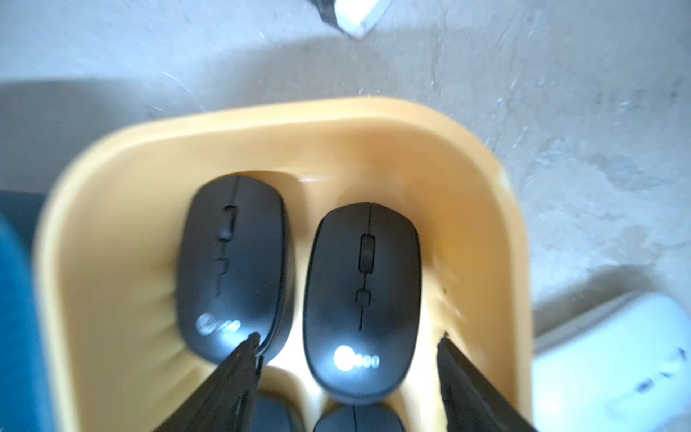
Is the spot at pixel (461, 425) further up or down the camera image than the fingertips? Down.
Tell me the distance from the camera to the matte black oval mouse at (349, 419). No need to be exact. Approx. 13 cm.
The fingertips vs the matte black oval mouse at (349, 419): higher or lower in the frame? Higher.
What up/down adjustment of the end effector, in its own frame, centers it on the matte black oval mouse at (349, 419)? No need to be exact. 6 cm down.
